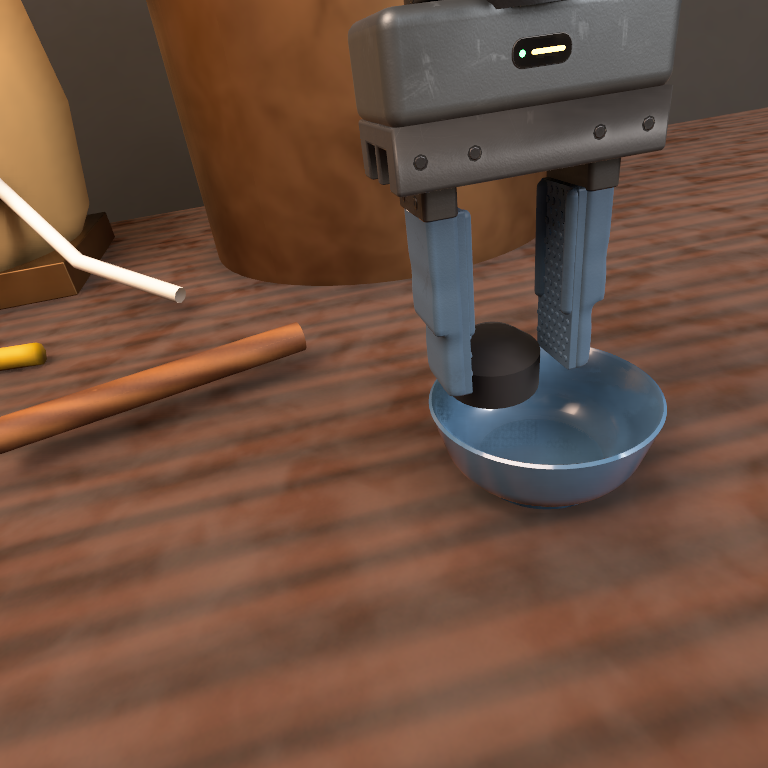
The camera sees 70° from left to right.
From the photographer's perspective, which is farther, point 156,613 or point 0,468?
point 0,468

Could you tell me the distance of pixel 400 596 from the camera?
235mm

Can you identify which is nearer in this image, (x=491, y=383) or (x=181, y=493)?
(x=491, y=383)

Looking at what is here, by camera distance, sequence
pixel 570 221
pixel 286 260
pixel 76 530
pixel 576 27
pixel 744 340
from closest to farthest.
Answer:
pixel 576 27 < pixel 570 221 < pixel 76 530 < pixel 744 340 < pixel 286 260

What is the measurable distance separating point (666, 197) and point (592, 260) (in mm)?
578

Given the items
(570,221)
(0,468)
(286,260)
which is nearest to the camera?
(570,221)

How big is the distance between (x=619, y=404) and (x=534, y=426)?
4.7 centimetres

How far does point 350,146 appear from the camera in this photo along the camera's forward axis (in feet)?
1.593

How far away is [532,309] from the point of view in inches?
18.04

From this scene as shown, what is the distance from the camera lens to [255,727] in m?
0.195

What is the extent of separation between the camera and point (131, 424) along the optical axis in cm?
37.9

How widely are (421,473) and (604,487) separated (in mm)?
97

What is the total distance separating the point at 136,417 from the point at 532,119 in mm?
326

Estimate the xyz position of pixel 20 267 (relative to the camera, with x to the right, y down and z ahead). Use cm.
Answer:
(-40.6, -13.0, 61.1)

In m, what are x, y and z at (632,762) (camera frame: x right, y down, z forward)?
(0.078, 0.120, 0.173)

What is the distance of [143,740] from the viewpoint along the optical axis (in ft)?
0.644

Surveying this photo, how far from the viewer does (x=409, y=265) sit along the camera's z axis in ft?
1.787

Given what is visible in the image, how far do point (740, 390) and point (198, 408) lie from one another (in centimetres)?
35.1

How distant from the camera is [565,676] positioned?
19.8cm

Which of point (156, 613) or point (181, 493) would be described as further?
point (181, 493)

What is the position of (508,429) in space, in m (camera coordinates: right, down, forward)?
(0.071, 0.026, 0.313)

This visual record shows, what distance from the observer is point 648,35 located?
0.166 m

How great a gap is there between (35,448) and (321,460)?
20.3 cm
